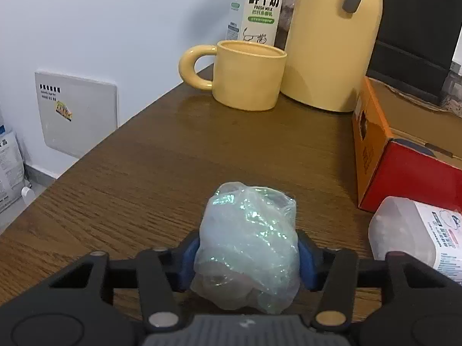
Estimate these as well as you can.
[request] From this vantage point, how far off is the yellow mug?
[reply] 34.2 centimetres
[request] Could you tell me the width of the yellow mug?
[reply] 14.2 centimetres
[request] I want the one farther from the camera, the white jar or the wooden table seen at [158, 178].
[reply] The wooden table
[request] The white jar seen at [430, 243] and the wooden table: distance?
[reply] 21.0 centimetres
